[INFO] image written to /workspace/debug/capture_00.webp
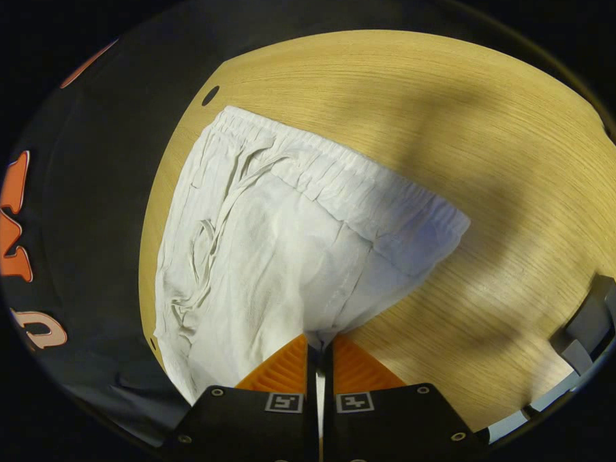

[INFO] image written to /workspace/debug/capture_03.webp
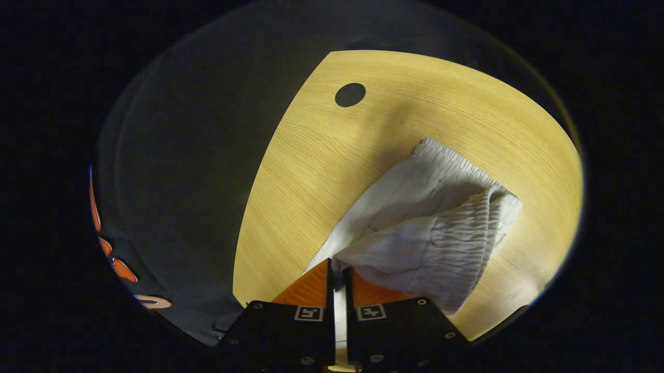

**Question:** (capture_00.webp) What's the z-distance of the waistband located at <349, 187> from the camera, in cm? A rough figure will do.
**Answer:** about 13 cm

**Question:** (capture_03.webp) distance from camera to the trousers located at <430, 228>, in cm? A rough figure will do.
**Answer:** about 14 cm

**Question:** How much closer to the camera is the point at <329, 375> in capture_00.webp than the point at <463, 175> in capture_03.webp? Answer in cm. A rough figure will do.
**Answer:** 5 cm

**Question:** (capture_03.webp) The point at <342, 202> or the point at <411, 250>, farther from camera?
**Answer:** the point at <342, 202>

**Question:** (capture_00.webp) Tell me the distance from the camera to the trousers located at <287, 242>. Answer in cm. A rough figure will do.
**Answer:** about 15 cm

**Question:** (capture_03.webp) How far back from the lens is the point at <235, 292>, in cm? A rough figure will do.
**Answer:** about 48 cm

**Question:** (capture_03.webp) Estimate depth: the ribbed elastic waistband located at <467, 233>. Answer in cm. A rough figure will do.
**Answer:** about 12 cm

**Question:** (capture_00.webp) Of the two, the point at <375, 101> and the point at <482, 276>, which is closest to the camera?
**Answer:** the point at <482, 276>

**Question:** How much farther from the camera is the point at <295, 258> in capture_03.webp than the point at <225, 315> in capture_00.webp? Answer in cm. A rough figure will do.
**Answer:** 8 cm

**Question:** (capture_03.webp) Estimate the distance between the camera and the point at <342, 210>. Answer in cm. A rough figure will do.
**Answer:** about 22 cm

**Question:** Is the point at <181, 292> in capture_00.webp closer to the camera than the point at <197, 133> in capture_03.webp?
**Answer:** no

